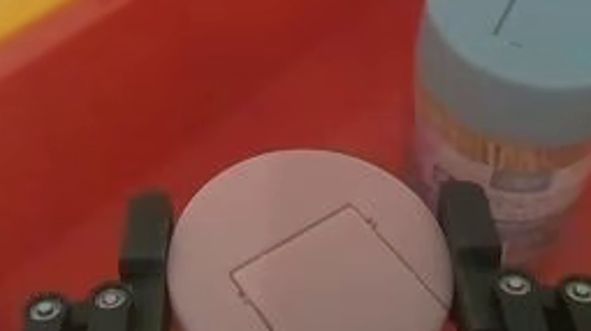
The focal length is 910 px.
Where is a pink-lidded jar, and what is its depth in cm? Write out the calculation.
Pixel: (309, 278)
Edge pixels: (168, 275), (450, 275)
Apparent size = 450 − 168 = 282 px
Physical size ≈ 4.9 cm
Distance = focal length × physical size ÷ apparent size = 910 × 4.9 ÷ 282 = 15.8 cm
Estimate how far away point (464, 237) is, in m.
0.159
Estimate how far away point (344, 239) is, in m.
0.161
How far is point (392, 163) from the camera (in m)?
0.271
